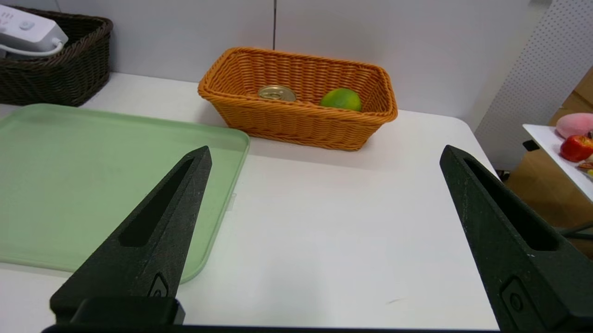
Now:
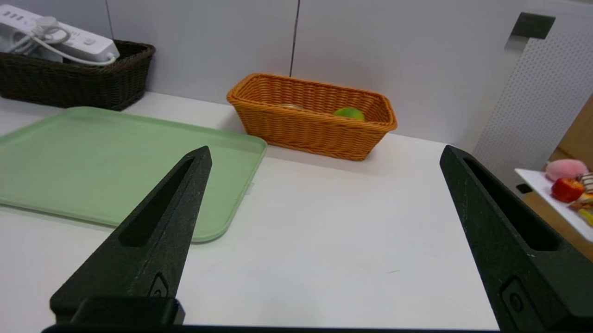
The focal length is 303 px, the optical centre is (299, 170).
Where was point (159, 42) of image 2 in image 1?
[116, 14]
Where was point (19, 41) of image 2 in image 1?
out of view
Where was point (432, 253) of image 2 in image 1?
[433, 272]
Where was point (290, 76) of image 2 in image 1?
[273, 47]
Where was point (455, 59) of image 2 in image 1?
[467, 21]
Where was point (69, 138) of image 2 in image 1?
[23, 149]
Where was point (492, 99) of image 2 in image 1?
[507, 66]
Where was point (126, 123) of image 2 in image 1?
[90, 121]
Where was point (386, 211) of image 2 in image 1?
[384, 217]
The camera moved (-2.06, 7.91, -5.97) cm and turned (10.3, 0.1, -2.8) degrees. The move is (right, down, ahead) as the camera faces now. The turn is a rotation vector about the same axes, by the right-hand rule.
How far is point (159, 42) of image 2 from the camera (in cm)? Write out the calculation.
Same point in image 1: (116, 14)
Lens distortion: small
Without the rotation = (116, 14) rotated by (-10.3, -0.1, 2.8) degrees = (135, 70)
Shift in y = 70 - 42 = 28 px
Pixels from centre = 70 - 170 = -100 px
Depth = (focal length × move down - pixels from centre × move ahead) / shift = (303 × 7.91 - (-100) × (-5.97)) / 28 = (2396.73 - 597) / 28 = 1799.73 / 28 = 64.3 cm
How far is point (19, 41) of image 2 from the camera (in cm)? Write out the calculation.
Same point in image 1: out of view, so can't triangulate
Depth by eye ≈ 54.5 cm
